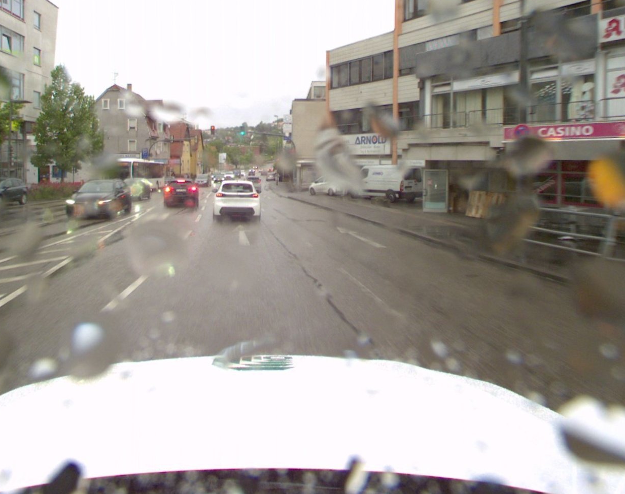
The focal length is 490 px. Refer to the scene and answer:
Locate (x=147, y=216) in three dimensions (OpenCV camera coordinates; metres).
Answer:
(-6.43, -1.16, 18.46)

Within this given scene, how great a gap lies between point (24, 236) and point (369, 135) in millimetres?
27736

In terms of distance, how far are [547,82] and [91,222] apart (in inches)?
759

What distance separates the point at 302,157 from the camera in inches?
2373

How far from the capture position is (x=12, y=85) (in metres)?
39.4

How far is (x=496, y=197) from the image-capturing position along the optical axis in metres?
23.0

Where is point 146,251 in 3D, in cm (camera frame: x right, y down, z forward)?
(-340, 9, 977)

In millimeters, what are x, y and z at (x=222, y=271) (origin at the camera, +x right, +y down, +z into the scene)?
(-1486, 373, 7990)

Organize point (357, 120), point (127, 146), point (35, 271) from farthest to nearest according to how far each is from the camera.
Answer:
point (127, 146) → point (357, 120) → point (35, 271)

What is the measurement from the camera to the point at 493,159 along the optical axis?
20.8 m

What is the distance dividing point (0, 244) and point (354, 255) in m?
8.03

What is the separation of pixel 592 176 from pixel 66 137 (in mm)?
40052

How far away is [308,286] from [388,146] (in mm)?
28836

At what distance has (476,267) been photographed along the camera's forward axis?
30.6 ft

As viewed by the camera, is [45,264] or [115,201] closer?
[45,264]

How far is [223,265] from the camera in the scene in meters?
8.53

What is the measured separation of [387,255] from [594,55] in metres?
14.5

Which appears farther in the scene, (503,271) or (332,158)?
(332,158)

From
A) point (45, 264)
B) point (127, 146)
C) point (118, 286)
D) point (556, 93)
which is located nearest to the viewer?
point (118, 286)

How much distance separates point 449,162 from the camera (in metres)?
24.8

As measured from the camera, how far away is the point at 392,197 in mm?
31088

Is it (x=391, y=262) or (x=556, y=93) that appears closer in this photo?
(x=391, y=262)

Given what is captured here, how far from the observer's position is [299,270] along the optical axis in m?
8.25
